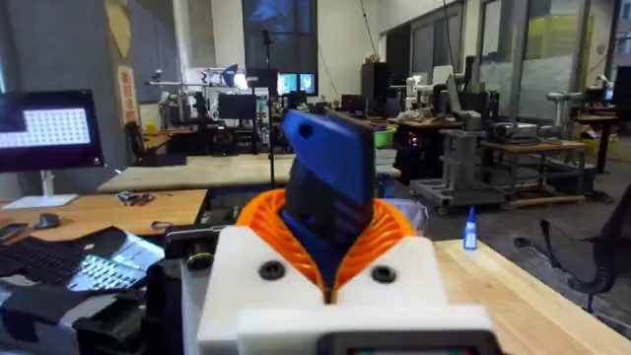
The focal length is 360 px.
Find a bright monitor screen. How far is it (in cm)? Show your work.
Location: (51, 128)
Edge pixels: (49, 90), (52, 167)
Size in pixels = sqrt((52 - 49)^2 + (167 - 90)^2) = 77 px
True size ≈ 34.6 cm
Distance from the camera = focal length * true size / size in pixels = 360 * 34.6 / 77 = 161.8 cm
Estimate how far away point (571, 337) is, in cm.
62.1
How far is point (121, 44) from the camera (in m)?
2.911
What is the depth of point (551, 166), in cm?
432.6
